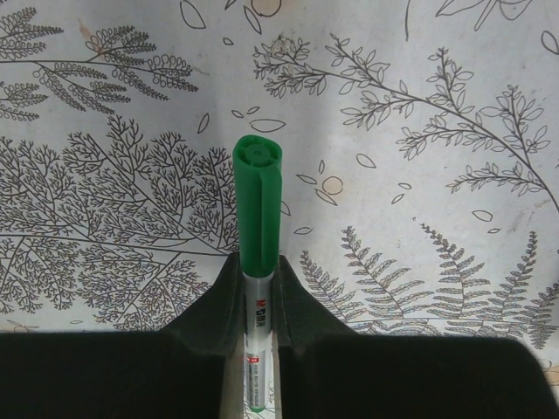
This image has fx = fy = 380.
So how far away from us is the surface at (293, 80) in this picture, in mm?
Roughly 116 millimeters.
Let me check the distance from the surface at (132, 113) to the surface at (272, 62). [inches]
Somewhere around 1.9 inches.
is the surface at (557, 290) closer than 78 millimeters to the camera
no
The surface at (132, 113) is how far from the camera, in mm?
I'd estimate 120 millimeters.
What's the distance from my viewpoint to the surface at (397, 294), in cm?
Around 16.1 centimeters.
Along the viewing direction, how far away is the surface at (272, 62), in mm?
About 114 millimeters from the camera.
